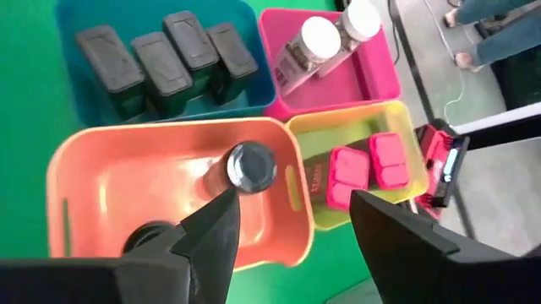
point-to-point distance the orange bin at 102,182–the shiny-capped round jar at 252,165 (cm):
16.3
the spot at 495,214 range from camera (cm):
185.5
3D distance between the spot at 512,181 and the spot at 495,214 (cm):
36.2
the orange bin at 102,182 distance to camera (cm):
27.4
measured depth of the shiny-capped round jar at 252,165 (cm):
22.7
